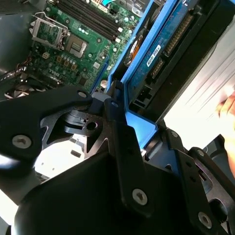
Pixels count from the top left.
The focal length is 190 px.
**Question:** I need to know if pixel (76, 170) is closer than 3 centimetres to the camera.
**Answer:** Nope

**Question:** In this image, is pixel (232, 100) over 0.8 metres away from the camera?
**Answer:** Nope

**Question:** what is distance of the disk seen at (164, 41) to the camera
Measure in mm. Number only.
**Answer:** 123

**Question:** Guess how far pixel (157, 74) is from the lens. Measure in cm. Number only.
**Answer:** 12.9

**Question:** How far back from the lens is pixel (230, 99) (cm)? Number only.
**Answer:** 43.1

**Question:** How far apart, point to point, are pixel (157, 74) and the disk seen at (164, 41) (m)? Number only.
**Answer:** 0.021

